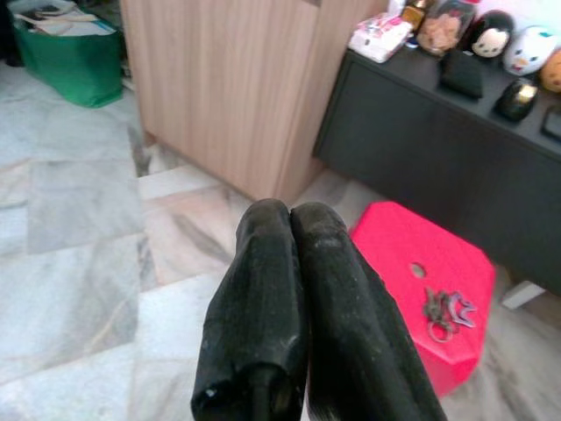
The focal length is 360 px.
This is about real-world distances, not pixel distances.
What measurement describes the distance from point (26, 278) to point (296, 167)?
79.3 cm

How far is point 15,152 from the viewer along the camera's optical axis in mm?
1199

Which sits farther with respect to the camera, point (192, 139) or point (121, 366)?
point (192, 139)

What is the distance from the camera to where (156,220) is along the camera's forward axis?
111.8 centimetres

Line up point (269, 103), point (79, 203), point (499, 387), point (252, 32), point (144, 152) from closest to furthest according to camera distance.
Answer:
point (252, 32) < point (269, 103) < point (499, 387) < point (79, 203) < point (144, 152)

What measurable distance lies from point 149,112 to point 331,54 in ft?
2.19

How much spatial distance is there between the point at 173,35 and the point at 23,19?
0.84 m

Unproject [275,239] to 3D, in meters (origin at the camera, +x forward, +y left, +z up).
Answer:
(0.068, 0.001, -0.007)

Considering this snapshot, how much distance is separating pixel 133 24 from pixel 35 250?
26.94 inches

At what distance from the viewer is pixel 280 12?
0.71 metres

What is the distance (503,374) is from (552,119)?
71.1 cm

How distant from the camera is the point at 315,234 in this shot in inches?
2.89

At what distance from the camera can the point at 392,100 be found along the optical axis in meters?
0.87

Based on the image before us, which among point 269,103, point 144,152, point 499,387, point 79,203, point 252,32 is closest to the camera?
point 252,32

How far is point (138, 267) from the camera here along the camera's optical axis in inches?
39.70

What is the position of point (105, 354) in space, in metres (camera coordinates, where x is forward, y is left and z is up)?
(0.852, 0.422, -0.368)

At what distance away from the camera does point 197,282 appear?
1.01m

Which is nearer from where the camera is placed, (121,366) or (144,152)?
(121,366)

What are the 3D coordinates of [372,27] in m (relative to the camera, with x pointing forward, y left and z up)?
(0.825, -0.219, 0.411)

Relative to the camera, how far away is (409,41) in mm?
952

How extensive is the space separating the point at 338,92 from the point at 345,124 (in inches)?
3.64

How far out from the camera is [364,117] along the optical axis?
3.063ft

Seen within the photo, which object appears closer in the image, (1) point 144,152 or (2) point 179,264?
(2) point 179,264
